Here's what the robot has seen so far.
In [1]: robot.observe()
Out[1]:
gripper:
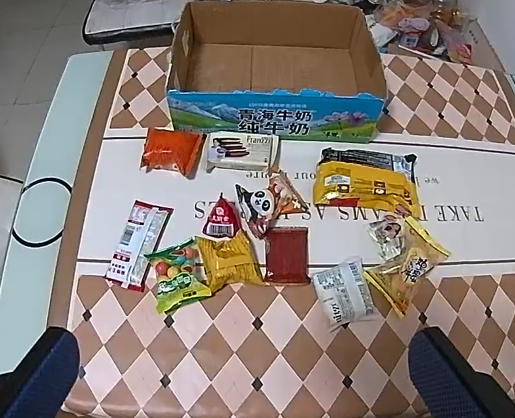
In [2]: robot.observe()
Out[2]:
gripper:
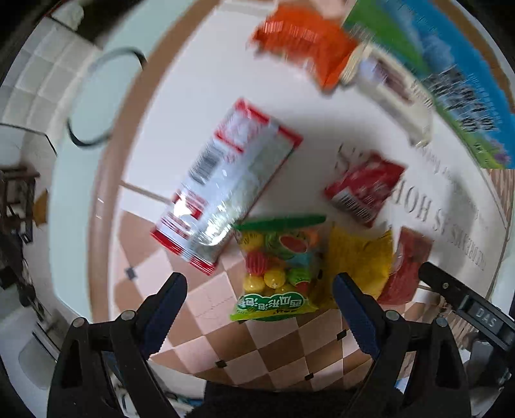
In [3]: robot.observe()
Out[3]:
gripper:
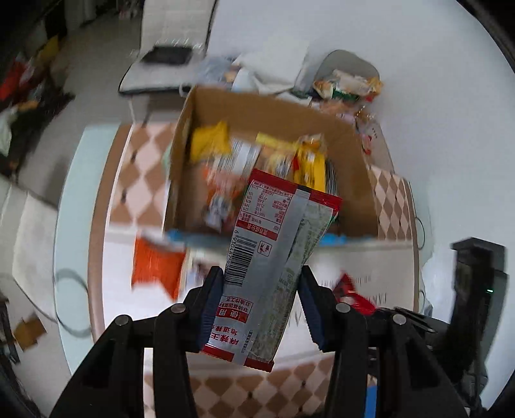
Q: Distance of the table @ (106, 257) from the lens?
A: approximately 10.3 in
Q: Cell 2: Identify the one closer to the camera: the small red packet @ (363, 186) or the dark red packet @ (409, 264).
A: the small red packet
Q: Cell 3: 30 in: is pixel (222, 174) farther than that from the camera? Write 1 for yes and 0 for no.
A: 0
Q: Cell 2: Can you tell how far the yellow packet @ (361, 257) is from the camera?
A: approximately 6.2 in
